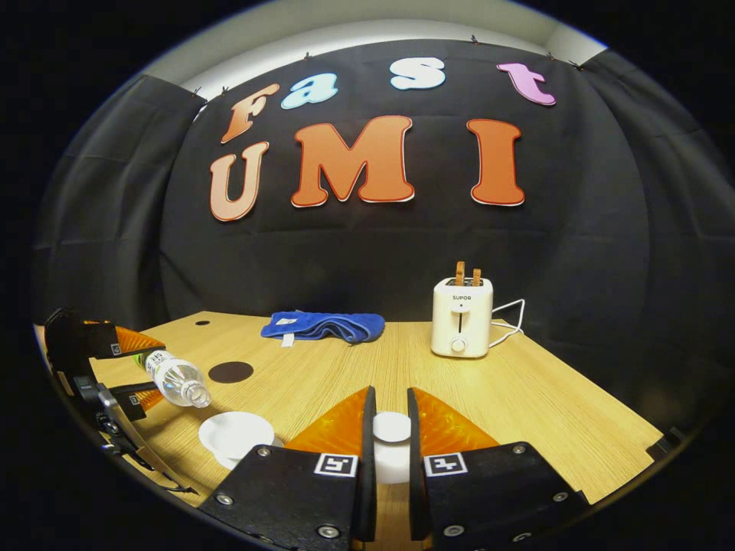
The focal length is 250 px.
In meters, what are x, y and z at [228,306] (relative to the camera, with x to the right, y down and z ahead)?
(-0.557, 0.135, 0.855)

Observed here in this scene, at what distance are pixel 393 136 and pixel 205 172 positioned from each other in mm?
808

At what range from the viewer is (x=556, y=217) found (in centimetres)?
50.9

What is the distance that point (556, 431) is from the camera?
170 millimetres

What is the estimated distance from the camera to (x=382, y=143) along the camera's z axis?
2.055ft

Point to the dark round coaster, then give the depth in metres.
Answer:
(230, 372), 0.415 metres

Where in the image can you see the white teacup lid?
[392,436]

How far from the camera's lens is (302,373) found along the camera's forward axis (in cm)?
44.0

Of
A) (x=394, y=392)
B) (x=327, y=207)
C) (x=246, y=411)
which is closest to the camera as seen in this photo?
(x=246, y=411)

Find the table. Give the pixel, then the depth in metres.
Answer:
(547, 414), 0.210 metres

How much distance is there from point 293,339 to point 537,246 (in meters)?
0.738

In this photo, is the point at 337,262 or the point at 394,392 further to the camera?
the point at 337,262

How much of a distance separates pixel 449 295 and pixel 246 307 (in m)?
0.735

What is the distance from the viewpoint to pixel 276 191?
28.74 inches

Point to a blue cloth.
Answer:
(322, 325)

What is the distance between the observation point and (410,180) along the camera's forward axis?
0.628 m

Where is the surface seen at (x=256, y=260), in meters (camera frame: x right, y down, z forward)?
(-0.387, -0.060, 0.791)

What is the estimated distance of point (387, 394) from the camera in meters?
0.353

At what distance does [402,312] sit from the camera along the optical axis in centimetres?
72.3

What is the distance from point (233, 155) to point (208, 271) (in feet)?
1.761

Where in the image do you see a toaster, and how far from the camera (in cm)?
[461, 318], 44.7 cm

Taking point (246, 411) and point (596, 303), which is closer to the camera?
point (246, 411)
